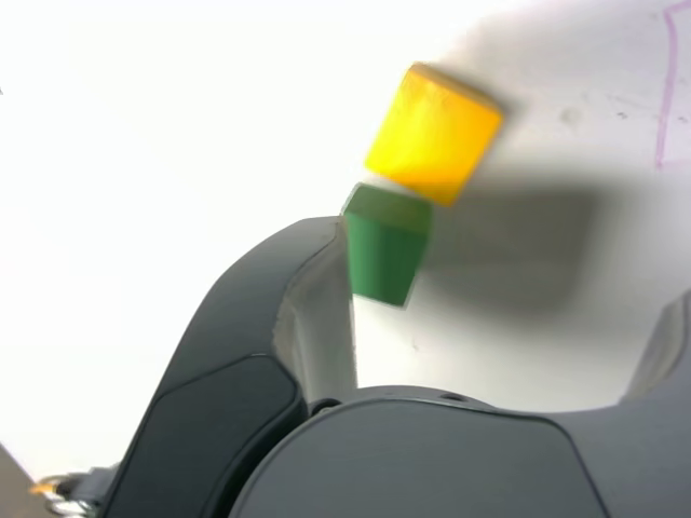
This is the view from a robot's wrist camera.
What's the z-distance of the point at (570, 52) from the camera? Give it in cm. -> 17.0 cm
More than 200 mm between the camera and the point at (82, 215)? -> yes
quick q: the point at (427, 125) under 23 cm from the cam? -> yes
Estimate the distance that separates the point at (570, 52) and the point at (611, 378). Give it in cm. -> 17.8 cm
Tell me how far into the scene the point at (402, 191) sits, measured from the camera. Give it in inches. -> 8.4 in
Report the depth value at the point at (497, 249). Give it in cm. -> 21.8 cm
